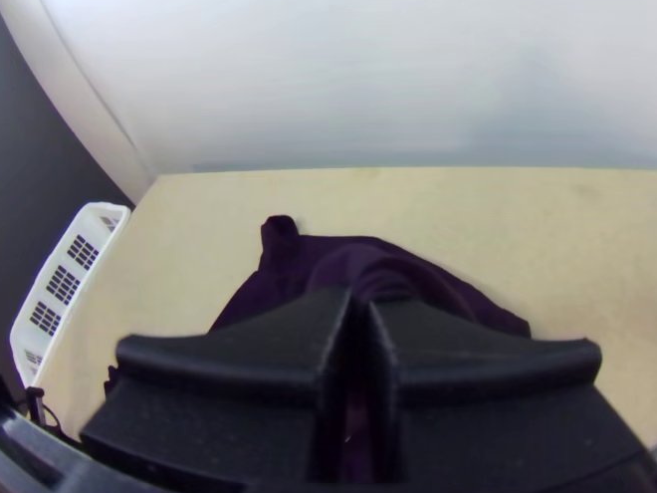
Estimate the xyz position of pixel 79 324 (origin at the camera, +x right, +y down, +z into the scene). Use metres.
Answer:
(-0.532, 0.184, 0.574)

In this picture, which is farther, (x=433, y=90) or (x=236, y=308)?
(x=433, y=90)

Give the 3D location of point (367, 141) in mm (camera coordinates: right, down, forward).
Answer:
(72, -194, 612)

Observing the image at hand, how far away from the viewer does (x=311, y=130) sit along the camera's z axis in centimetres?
64.9

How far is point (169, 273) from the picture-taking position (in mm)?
539

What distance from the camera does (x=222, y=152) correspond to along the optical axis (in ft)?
2.746

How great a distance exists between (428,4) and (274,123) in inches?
15.94

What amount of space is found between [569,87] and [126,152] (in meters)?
1.365

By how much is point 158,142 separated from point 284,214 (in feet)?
2.374

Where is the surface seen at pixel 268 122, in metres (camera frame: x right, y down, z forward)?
(-0.130, -0.257, 0.676)

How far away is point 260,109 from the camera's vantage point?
650mm

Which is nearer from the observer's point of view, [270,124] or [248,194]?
[248,194]

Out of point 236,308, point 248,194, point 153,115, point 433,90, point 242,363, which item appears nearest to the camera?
point 242,363

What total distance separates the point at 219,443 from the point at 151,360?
1.5 centimetres

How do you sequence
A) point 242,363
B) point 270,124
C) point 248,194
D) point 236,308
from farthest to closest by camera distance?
point 270,124, point 248,194, point 236,308, point 242,363

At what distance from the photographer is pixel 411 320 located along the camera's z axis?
66 mm

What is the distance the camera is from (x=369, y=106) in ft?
1.770

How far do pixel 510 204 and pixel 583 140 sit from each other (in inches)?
8.67

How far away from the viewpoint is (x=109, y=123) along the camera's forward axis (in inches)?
39.17

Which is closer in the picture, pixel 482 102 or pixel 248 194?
pixel 482 102

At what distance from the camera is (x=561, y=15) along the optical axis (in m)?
0.276

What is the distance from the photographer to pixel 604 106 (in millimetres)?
342

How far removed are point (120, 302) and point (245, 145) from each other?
1.487 ft
